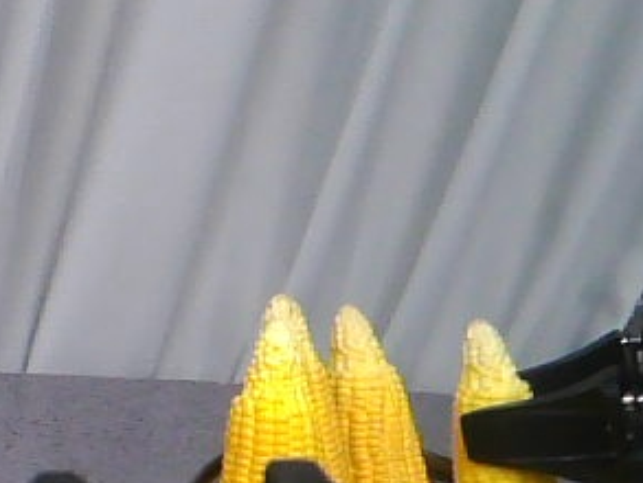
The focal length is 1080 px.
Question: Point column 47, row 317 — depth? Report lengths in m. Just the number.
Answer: 0.771

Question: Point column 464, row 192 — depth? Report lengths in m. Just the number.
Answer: 0.901

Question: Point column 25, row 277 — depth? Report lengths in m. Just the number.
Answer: 0.756

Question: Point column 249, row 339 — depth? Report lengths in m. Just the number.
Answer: 0.875

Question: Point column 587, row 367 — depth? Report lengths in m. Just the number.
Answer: 0.515

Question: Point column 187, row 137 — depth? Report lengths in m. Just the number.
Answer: 0.756

